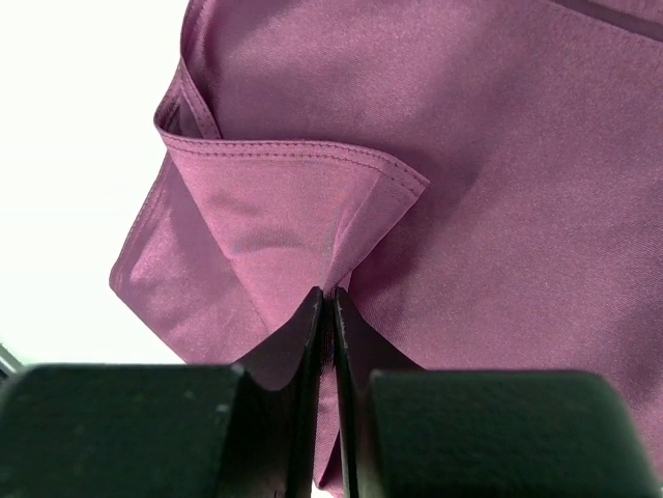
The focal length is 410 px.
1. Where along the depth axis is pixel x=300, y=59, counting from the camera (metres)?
0.158 m
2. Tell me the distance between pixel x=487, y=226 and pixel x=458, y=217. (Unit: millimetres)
11 mm
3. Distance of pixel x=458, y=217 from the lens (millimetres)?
148 mm
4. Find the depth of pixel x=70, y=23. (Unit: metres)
0.200 m
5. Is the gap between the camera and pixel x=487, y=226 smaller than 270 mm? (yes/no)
yes
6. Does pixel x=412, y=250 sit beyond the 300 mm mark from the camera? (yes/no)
no
